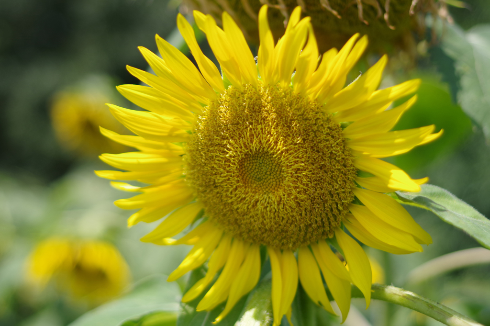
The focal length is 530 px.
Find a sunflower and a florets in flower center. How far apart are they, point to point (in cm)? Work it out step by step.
Sunflower: pixel (268, 162), depth ≈ 33.0 cm
Florets in flower center: pixel (270, 166), depth ≈ 33.0 cm
Difference in the image plane ≈ 0.3 cm
Depth difference = 33.0 - 33.0 = 0.0 cm
Distance = √(difference in the image plane² + depth difference²) = √(0.3² + 0.0²) = 0.3 cm
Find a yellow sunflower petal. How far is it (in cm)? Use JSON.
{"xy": [390, 142], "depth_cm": 29.1}
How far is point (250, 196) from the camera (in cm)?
33.2
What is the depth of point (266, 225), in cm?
32.4
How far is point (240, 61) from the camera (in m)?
0.31
